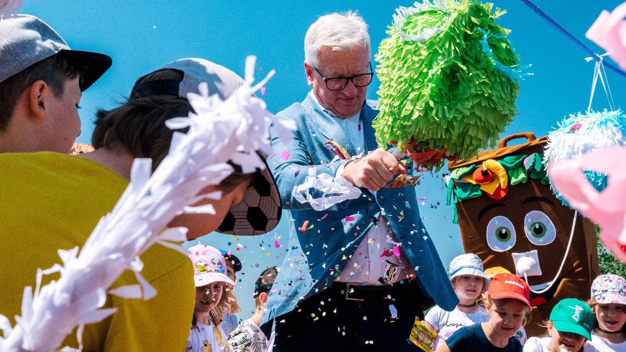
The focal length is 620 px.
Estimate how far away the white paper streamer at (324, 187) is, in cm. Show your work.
Opposite edges: (311, 167), (351, 199)
Real span ≈ 15.9 cm
Apparent span = √((351 - 311)² + (199 - 167)²) = 51 px
Distance from the camera = focal length × real span / apparent span = 620 × 15.9 / 51 = 193.3 cm
